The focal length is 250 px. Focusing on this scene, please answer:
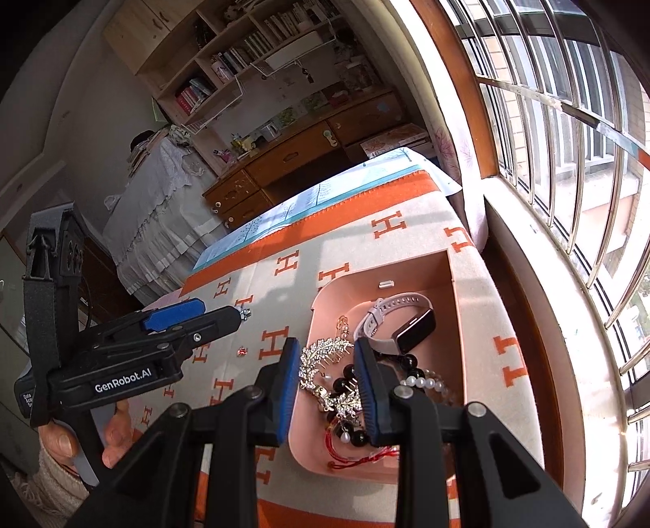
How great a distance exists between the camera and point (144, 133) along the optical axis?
122.1 centimetres

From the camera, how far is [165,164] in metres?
1.208

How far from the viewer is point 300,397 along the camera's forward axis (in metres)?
0.184

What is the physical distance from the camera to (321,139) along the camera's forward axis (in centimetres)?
102.2

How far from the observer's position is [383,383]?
85 mm

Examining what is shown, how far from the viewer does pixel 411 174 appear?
0.381m

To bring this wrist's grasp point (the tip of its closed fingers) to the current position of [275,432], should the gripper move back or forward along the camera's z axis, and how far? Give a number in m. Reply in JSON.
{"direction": "back", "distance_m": 0.065}

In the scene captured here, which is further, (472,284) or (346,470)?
(472,284)

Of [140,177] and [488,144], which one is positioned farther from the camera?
[140,177]

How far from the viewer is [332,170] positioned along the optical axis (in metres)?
1.212

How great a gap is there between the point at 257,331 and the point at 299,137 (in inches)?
39.63

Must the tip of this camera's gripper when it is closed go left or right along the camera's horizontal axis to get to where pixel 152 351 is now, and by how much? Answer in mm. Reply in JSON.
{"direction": "left", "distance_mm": 88}

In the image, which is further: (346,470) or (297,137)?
(297,137)

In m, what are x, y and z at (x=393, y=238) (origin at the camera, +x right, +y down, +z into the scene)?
(0.087, -0.053, 0.308)

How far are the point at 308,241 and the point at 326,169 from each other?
0.946m

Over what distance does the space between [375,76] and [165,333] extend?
1.366m

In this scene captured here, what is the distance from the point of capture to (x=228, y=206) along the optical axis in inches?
52.62

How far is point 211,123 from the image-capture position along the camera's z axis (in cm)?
123.7

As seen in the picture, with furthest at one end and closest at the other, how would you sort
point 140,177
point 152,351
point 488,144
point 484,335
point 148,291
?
point 148,291
point 140,177
point 488,144
point 484,335
point 152,351

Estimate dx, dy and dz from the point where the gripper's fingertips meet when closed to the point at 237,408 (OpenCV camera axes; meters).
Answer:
(-0.029, 0.004, -0.061)

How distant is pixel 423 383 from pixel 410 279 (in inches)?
3.92

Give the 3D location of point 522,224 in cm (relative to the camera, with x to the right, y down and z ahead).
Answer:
(60.8, -17.1, 57.9)

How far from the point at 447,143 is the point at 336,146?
59.8 cm

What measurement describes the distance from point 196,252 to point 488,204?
1635 millimetres

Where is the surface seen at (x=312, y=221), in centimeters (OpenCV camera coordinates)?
(-2.4, -10.8, 45.0)

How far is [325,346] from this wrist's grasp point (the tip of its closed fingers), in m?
0.082

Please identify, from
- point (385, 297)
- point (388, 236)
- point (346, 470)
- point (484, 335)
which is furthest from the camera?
point (388, 236)
